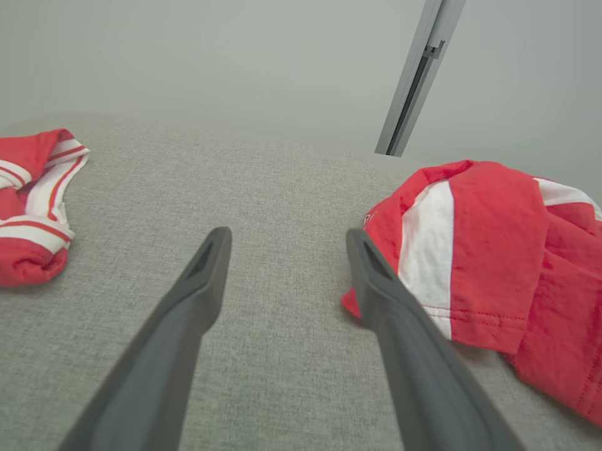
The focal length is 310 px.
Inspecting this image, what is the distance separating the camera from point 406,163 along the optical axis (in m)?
0.397

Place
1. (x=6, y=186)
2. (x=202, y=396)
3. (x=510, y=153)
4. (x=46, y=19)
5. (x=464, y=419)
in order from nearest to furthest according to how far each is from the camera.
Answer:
(x=464, y=419), (x=202, y=396), (x=6, y=186), (x=46, y=19), (x=510, y=153)

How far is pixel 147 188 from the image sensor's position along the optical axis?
0.863ft

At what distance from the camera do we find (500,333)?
0.172 meters

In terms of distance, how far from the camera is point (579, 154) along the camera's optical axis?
2.405ft

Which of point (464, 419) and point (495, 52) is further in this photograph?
point (495, 52)

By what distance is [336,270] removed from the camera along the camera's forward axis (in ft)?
0.724

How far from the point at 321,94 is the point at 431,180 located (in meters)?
0.502

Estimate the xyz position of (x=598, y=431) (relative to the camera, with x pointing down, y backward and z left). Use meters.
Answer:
(0.115, -0.162, -0.165)

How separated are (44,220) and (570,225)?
13.18 inches

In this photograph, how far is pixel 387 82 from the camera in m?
0.651

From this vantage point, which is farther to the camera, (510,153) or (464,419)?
(510,153)

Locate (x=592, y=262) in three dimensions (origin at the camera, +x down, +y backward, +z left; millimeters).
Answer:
(24, -188, -183)

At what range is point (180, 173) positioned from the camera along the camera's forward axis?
0.292 metres

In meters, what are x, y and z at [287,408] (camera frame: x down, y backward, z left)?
(0.089, -0.150, 0.007)

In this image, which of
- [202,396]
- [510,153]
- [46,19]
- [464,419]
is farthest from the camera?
[510,153]

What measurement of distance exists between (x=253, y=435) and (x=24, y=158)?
27.3 cm

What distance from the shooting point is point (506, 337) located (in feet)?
0.562

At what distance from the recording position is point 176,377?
64 mm

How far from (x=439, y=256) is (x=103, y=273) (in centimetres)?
21.0

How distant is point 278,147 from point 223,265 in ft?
1.007

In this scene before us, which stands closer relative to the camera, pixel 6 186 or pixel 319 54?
pixel 6 186

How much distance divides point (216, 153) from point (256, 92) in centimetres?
38.7
